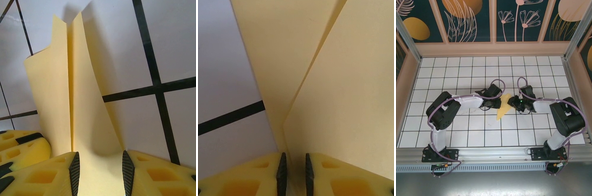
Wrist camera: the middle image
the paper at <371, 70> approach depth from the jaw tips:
3 centimeters
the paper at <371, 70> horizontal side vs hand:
Right
